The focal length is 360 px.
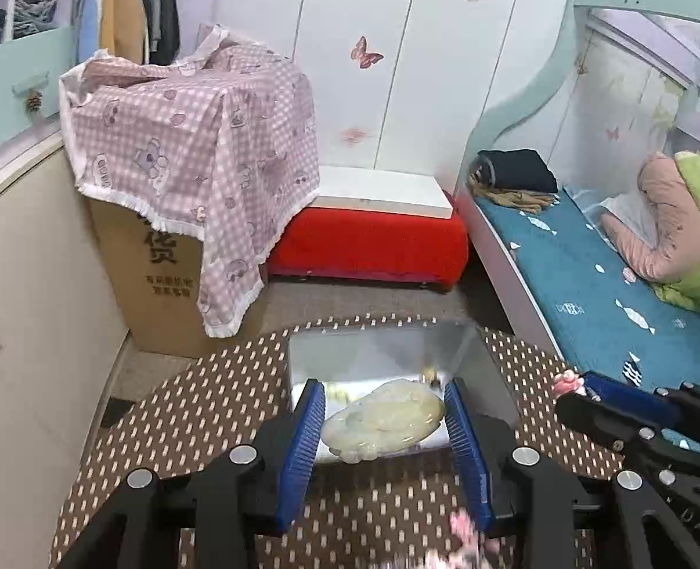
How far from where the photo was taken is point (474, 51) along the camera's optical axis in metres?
1.16

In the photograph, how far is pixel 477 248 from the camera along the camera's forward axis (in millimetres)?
1297

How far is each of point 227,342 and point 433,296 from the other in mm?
863

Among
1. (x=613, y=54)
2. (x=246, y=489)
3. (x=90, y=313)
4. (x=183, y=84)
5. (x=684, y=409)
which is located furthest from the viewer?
(x=613, y=54)

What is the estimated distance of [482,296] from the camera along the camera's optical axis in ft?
5.01

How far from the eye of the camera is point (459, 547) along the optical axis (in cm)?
18.7

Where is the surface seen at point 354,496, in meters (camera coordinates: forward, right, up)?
(0.217, 0.000, -0.145)

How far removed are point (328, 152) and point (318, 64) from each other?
38.7cm

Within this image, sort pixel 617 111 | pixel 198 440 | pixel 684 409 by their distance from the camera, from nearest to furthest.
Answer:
pixel 684 409 → pixel 198 440 → pixel 617 111

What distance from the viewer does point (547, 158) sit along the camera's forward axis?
1423 mm

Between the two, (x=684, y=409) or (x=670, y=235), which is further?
(x=670, y=235)

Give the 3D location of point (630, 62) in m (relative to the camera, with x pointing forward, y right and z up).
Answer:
(1.047, 1.265, 1.073)

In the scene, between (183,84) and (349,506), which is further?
(183,84)

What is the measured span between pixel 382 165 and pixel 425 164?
7.54 inches

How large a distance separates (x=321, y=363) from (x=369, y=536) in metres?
0.13

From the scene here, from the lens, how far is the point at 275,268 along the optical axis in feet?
4.53

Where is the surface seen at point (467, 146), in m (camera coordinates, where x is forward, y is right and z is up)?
(1.411, 0.493, 0.600)

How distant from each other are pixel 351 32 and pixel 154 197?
974 mm

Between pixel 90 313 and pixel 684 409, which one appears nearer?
pixel 684 409

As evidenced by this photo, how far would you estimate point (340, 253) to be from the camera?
1347 mm

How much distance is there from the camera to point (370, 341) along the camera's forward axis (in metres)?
0.26

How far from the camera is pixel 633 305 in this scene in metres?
0.91

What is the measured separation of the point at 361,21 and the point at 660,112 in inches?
61.23
